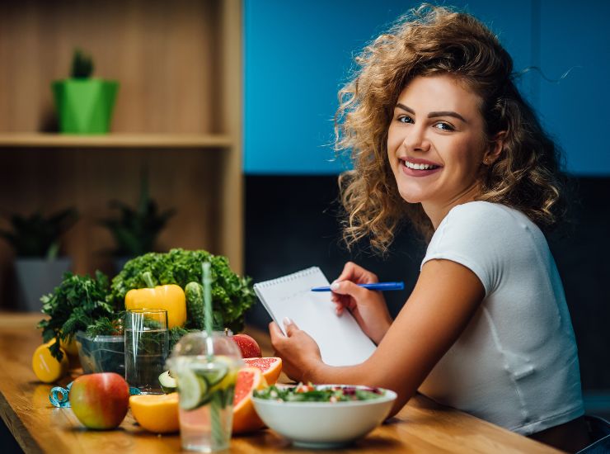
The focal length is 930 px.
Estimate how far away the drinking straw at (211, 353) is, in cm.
116.5
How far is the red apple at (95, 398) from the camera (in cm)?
132.0
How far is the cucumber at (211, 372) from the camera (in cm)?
114.1
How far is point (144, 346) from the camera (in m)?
1.500
